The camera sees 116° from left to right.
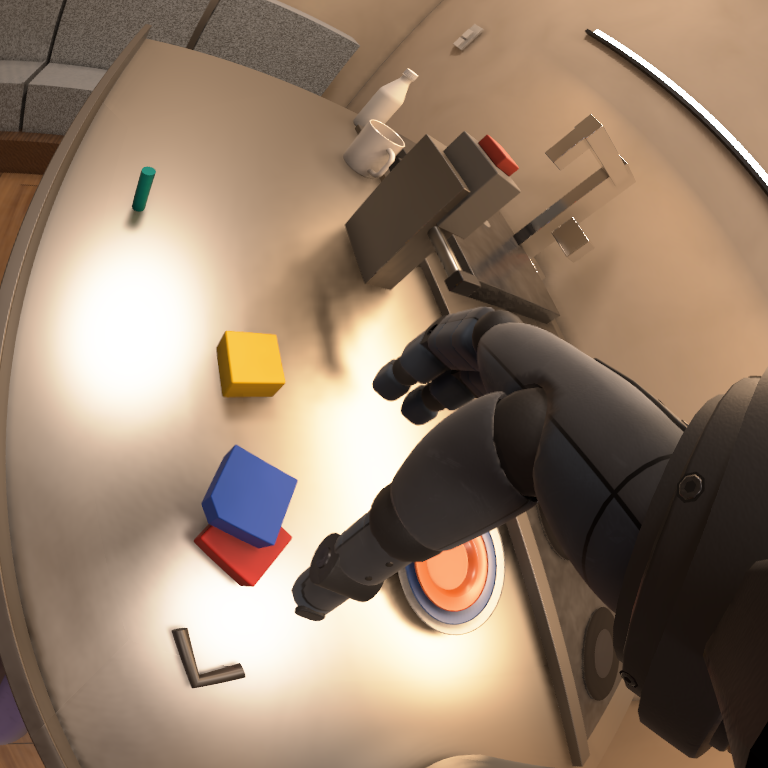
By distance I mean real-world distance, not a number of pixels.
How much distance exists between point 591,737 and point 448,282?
2.500 ft

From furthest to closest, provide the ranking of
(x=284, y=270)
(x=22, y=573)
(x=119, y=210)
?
(x=284, y=270) → (x=119, y=210) → (x=22, y=573)

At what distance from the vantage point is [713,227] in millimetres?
649

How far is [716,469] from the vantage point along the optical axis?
0.032m

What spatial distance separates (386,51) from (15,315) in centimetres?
225.5

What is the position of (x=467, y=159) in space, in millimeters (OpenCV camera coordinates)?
(98, -264, 384)

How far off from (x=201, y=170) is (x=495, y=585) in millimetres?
631

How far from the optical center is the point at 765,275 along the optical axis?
1.824 ft

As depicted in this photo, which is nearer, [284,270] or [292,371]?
[292,371]

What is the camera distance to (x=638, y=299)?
0.831 m

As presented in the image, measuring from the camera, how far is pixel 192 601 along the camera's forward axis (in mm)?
213

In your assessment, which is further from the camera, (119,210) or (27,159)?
(27,159)

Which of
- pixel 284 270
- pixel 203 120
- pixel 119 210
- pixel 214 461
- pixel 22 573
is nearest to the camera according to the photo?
pixel 22 573

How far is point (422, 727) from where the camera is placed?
0.256m

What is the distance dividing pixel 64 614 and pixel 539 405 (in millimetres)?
289

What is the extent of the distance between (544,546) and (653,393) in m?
0.615

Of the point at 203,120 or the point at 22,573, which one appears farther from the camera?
the point at 203,120

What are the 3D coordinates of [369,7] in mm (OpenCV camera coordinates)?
(-74, -1915, 1245)

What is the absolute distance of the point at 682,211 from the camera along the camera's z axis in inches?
27.89

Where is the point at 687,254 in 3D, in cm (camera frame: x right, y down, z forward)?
(78.2, -33.4, 71.5)

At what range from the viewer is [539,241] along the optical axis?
0.897m

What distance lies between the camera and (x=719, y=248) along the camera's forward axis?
64.5 centimetres

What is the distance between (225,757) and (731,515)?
12.70 inches
